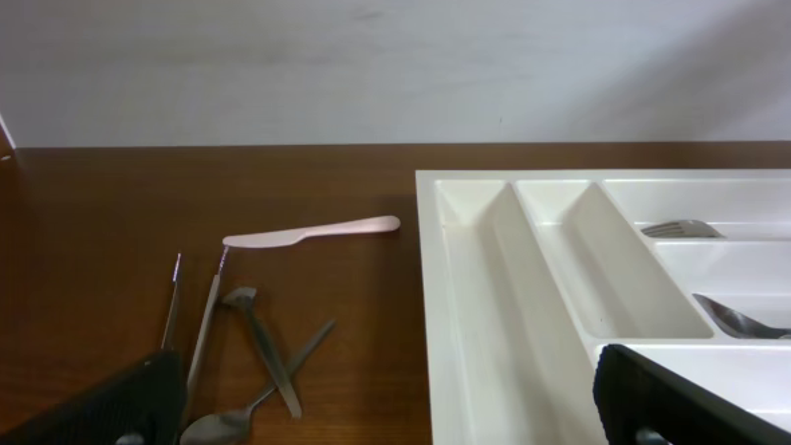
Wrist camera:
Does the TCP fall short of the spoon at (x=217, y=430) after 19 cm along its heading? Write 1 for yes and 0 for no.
0

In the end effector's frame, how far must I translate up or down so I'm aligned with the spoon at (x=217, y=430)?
down: 15.7 cm

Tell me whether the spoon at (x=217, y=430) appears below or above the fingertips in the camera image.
below

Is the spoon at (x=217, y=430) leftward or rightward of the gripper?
left

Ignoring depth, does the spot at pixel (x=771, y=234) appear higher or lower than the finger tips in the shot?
higher

